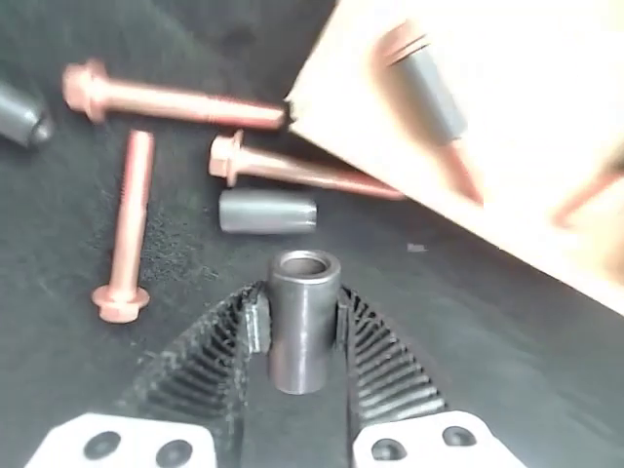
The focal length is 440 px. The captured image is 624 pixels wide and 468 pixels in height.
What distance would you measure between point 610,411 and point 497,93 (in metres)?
0.177

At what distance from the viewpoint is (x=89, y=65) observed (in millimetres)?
169

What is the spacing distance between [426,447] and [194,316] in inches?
5.77

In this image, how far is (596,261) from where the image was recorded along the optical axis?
7.86 inches

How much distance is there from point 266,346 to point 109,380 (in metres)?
0.125

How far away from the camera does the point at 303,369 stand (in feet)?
0.405

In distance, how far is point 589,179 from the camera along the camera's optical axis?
190 millimetres

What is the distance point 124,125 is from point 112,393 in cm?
12.6

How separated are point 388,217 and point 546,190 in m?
0.068

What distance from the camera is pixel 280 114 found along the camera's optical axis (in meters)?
0.177

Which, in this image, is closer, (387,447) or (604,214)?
(387,447)

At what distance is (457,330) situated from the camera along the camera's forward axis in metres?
0.212

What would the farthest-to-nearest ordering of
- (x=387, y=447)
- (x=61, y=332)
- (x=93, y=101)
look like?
(x=61, y=332), (x=93, y=101), (x=387, y=447)

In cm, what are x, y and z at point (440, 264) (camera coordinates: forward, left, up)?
(20.3, -6.1, -1.7)

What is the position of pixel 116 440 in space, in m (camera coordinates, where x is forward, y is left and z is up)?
(0.075, 0.032, -0.036)

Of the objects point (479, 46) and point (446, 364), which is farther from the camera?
point (446, 364)

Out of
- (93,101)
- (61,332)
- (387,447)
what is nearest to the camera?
(387,447)

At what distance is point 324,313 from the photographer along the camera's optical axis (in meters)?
0.119

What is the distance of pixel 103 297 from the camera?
0.621ft

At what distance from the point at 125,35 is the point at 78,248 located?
90 millimetres

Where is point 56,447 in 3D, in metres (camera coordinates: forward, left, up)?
(0.071, 0.041, -0.035)

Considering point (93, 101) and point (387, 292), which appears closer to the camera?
point (93, 101)

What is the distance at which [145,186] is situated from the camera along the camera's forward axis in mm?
180
